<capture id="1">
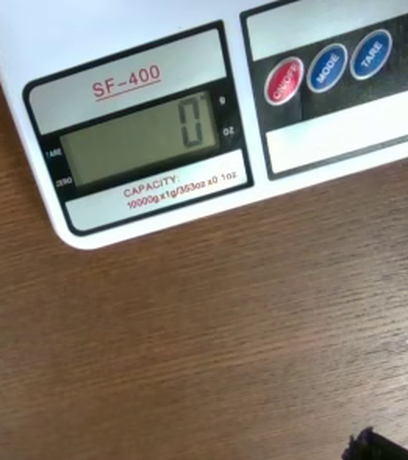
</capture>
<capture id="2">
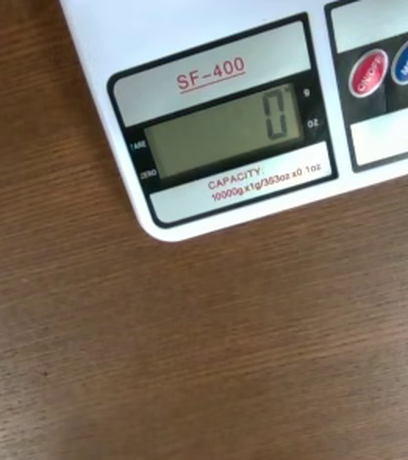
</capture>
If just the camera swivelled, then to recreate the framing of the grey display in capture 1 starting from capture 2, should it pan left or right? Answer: right
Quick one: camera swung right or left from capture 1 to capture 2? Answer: left
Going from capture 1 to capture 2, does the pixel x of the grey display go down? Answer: no
